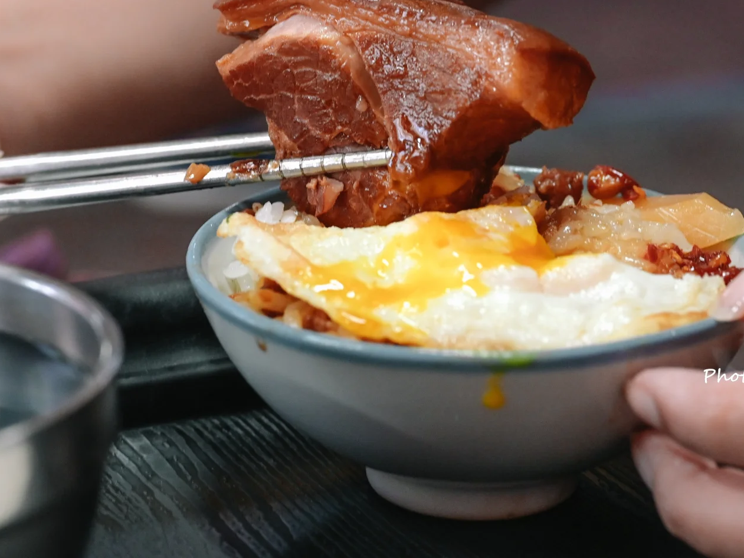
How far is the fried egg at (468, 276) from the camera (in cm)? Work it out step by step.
Edge pixels: (258, 276), (722, 279)
Physical size ≈ 9.3 cm
Apparent size = √((722 − 258)² + (279 − 276)²) = 464 px
Focal length ≈ 2580 px
Distance = focal length × physical size ÷ apparent size = 2580 × 9.3 ÷ 464 = 51.7 cm
